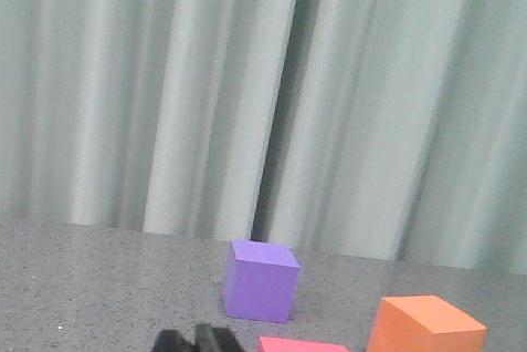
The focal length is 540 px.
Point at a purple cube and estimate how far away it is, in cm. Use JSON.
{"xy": [259, 280], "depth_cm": 50.9}
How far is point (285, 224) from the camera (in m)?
0.74
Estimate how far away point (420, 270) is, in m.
0.74
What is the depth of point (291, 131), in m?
0.71
